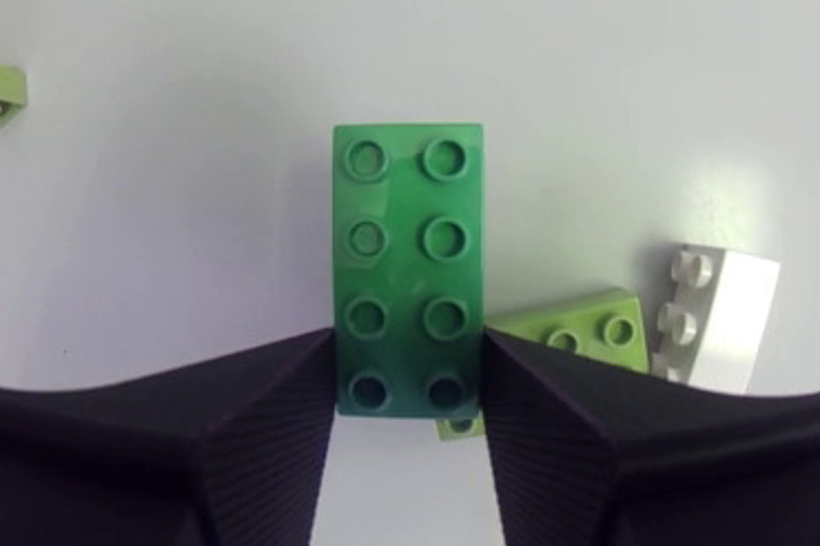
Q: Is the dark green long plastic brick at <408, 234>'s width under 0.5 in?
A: no
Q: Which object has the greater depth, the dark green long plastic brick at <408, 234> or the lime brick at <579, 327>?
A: The lime brick is farther.
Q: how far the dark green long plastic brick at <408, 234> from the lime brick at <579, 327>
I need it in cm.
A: Best guess: 5.7 cm.
